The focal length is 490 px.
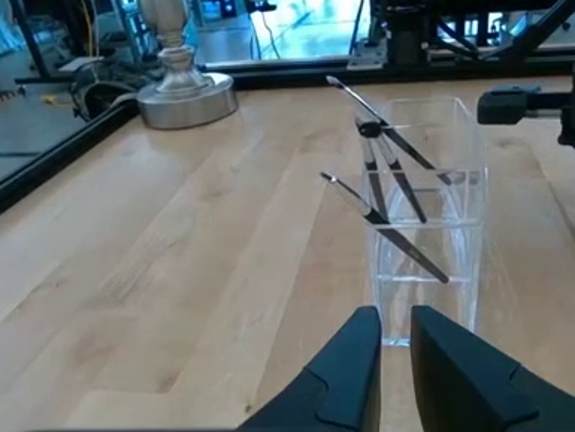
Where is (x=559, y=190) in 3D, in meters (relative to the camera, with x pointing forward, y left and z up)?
(0.366, -0.218, 0.021)

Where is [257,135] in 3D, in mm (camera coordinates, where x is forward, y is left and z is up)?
(564, 32, 91)

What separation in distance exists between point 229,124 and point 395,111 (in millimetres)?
201

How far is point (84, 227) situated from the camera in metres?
0.43

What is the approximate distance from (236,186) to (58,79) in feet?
11.70

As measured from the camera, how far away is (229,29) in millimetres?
3644

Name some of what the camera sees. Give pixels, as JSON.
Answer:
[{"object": "clear plastic tray", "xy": [435, 210]}]

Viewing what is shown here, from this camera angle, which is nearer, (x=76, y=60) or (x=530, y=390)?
(x=530, y=390)

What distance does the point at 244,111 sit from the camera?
63.9 cm

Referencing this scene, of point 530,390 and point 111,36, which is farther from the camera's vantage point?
point 111,36

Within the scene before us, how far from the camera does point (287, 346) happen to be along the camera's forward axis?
269 mm

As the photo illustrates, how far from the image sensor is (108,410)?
25.2 centimetres

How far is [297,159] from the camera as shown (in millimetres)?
490

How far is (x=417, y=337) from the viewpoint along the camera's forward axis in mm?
92

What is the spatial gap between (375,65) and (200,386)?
53.9 centimetres

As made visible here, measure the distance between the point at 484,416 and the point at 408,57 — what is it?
658mm

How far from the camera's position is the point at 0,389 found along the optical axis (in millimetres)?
277

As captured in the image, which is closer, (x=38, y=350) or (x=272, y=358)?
(x=272, y=358)
